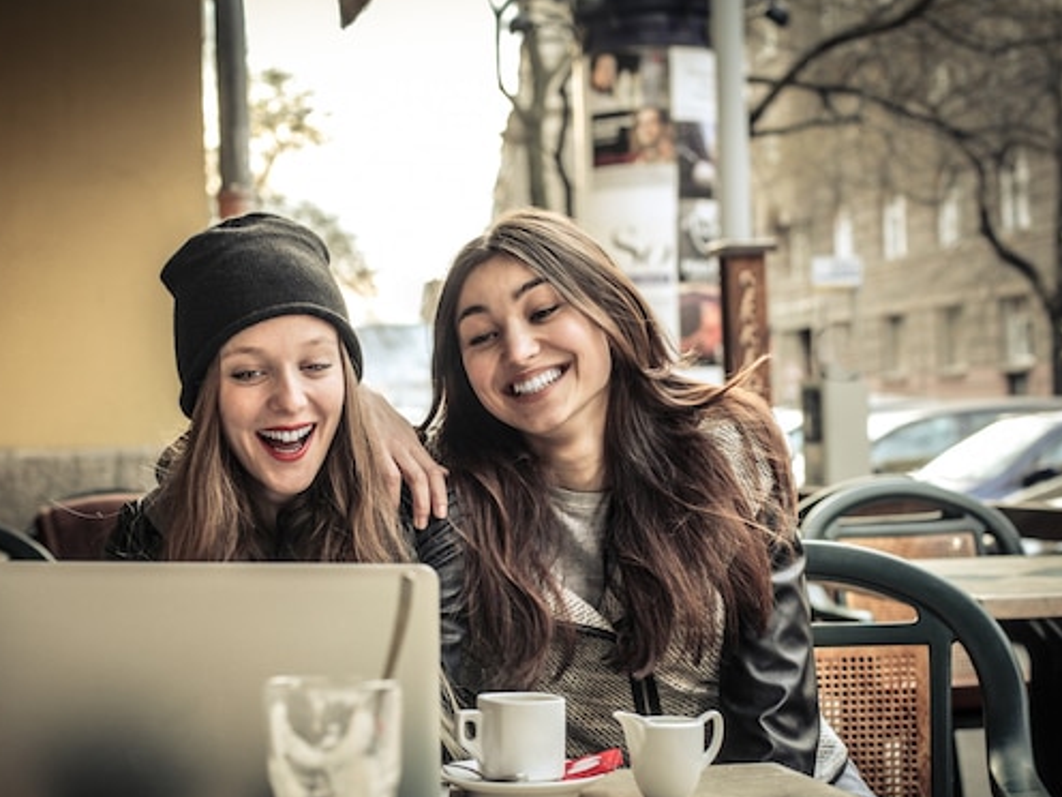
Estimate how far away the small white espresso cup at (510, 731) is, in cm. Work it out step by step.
Edges: (456, 735), (566, 735)
Actual span ~ 11.9 cm
Span in the image = 566 - 456 = 110 px
Focal length ~ 1710 px
Distance = focal length * actual span / span in the image = 1710 * 11.9 / 110 = 185.0 cm
